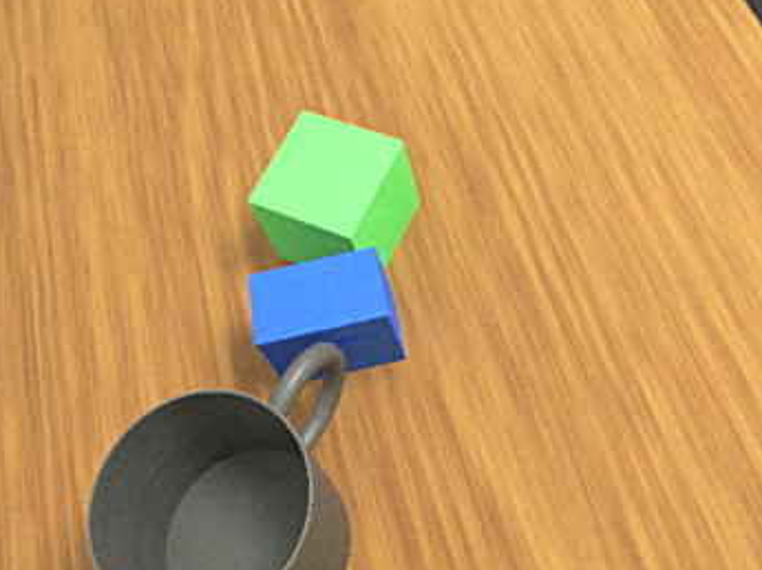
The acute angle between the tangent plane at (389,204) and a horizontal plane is 90 degrees.
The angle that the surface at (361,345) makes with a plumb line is 1 degree.
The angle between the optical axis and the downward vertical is 28 degrees.
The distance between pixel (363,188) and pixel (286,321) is 3 inches.
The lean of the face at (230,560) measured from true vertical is 90 degrees.
